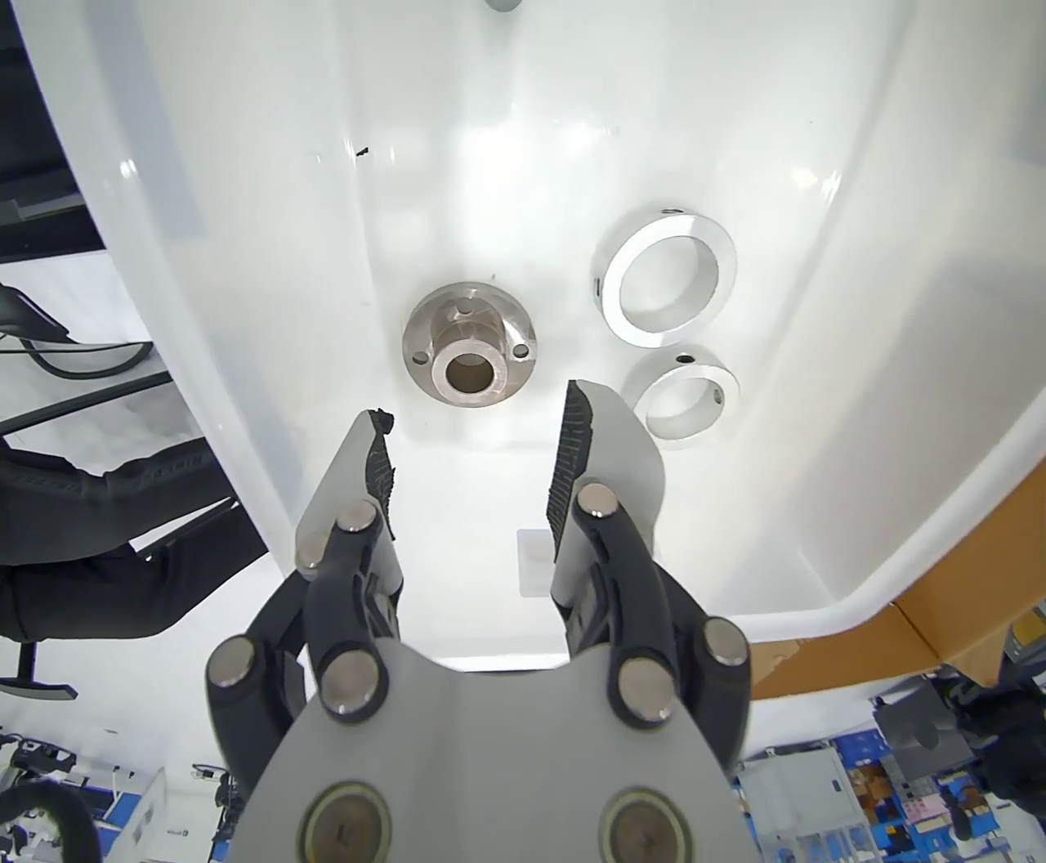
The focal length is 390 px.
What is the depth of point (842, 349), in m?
0.177
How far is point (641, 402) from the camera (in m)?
0.185
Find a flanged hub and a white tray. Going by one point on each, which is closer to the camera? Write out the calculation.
Flanged hub: pixel (468, 346), depth ≈ 14.9 cm
White tray: pixel (900, 489), depth ≈ 17.2 cm
Depths: 14.9 < 17.2
Closer: flanged hub
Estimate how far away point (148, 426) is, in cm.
106.7
